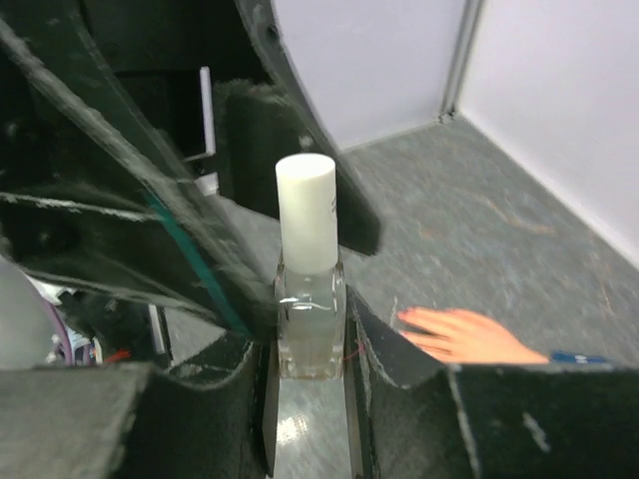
From where this photo was taken, how far away is the surface at (x=538, y=187), in inches? A rough figure will do.
29 in
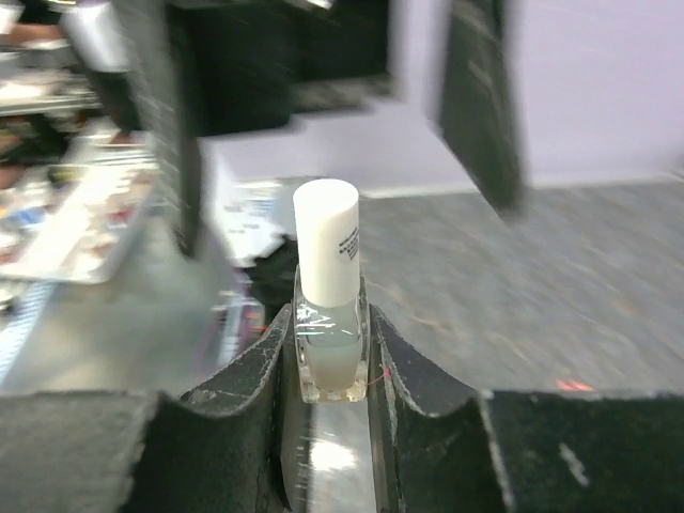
From where this photo was taken, how far away is the surface at (x=604, y=333), in inches? A rough figure will do.
23 in
